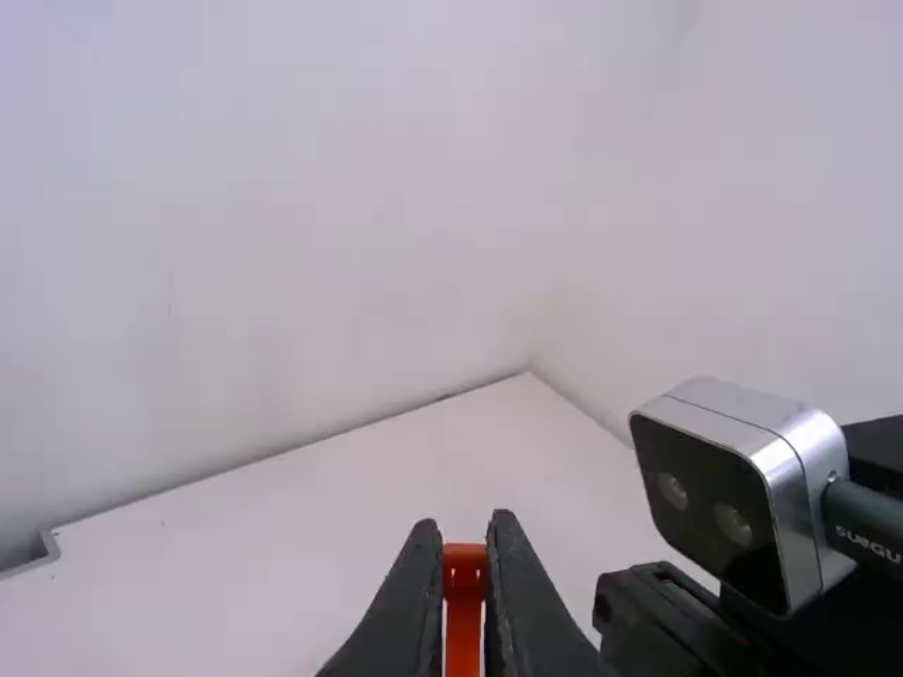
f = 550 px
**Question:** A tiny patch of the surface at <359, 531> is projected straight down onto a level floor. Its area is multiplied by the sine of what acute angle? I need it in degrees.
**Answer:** 90

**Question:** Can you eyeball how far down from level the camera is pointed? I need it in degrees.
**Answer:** 26

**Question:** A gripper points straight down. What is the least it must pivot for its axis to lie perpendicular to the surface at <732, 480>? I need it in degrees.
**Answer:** 61

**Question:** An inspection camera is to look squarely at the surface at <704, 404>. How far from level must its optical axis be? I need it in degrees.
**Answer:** 49

